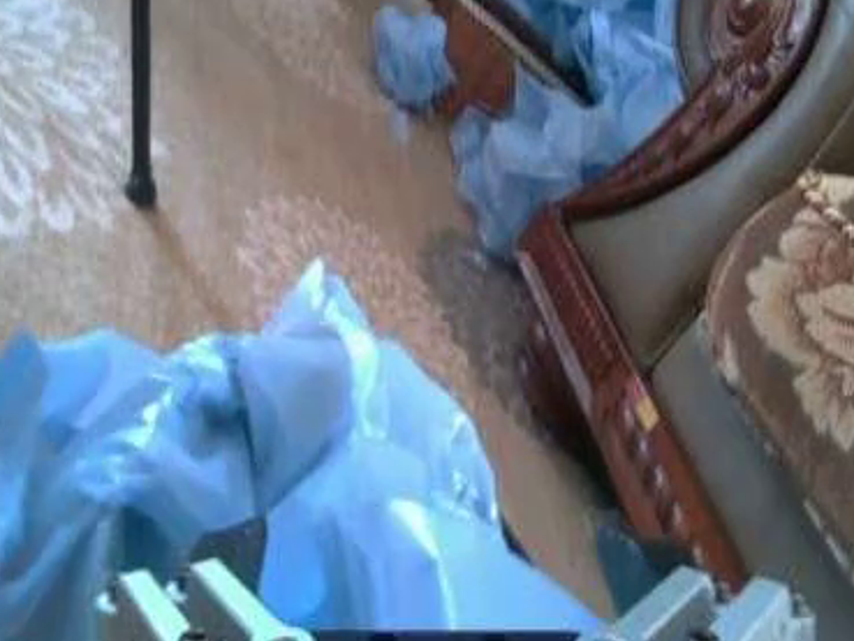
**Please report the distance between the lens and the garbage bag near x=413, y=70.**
roughly 138.2 cm

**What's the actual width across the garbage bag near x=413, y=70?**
roughly 13.8 cm

